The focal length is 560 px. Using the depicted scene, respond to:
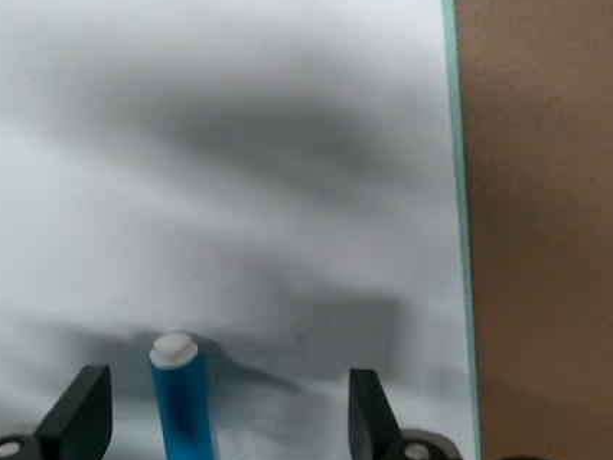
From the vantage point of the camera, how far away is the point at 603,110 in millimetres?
165

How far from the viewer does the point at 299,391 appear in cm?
19.0

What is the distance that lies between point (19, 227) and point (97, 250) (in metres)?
0.026

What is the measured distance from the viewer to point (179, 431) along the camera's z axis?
0.588 ft

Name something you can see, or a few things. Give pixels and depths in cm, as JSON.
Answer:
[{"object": "blue marker", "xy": [186, 434], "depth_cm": 18.0}]

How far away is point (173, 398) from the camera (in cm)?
17.5

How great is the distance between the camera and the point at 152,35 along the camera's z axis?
154mm

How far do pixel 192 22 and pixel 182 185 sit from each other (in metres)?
0.048

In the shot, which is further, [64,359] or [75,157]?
[64,359]

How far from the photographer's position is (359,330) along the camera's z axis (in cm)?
18.3

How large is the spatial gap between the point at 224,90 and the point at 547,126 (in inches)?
3.74

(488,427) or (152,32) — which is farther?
(488,427)

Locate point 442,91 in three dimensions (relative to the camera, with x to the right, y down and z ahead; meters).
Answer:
(0.039, -0.040, 0.161)

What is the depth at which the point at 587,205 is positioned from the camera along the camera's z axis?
0.569ft

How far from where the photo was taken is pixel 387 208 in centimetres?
17.1

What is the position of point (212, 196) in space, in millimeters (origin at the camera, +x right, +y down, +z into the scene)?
(-29, -10, 169)

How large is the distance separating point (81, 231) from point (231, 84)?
0.066 m
